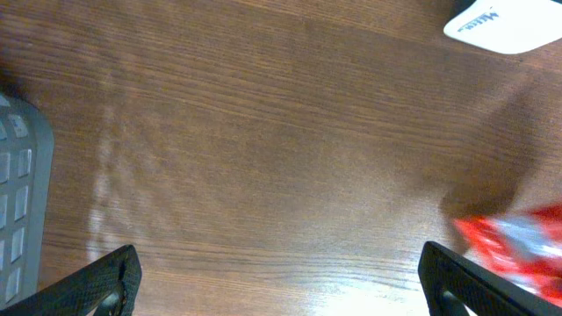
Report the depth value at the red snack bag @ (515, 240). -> 314 millimeters
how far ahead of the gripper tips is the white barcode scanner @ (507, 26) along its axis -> 203 millimeters
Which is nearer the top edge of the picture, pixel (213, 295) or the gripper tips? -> the gripper tips
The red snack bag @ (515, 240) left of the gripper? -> nope
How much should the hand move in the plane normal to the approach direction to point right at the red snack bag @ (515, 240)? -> 260 millimeters to the right and 148 millimeters down
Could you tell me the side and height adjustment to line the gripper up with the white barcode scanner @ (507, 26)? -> 198 millimeters to the right and 67 millimeters up
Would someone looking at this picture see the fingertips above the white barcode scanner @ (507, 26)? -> nope
